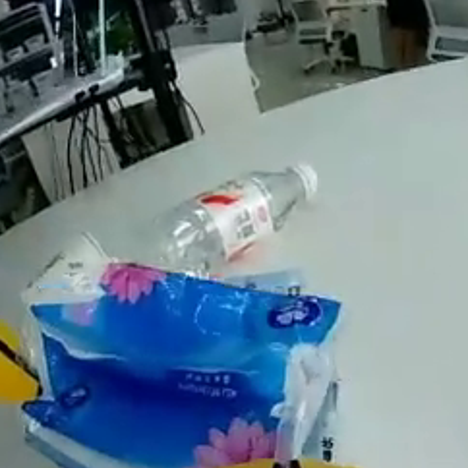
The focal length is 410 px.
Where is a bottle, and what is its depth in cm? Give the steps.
Location: (223, 221)
Edge pixels: (218, 186), (248, 246)
Span in pixels = sqrt((248 - 218)^2 + (246 - 186)^2) = 67 px
Real span ≈ 5.7 cm
Distance = focal length * real span / span in pixels = 410 * 5.7 / 67 = 34.9 cm
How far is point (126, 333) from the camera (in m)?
0.159
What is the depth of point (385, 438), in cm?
20.1
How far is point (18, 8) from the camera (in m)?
3.156
